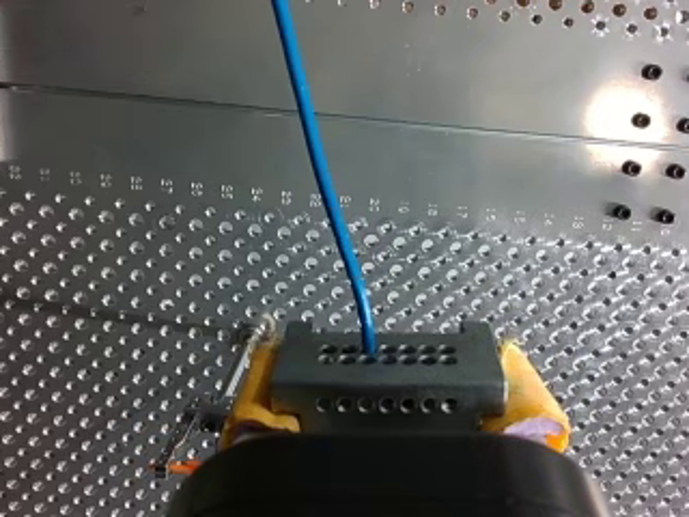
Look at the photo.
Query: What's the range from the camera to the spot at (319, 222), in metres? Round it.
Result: 0.45 m
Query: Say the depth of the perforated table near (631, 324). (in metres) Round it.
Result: 0.46 m
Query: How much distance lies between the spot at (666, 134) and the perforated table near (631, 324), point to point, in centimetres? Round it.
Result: 13 cm
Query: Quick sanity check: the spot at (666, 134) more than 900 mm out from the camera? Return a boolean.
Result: false
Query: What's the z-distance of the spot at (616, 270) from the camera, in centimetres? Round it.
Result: 45 cm
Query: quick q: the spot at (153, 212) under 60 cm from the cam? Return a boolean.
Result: true
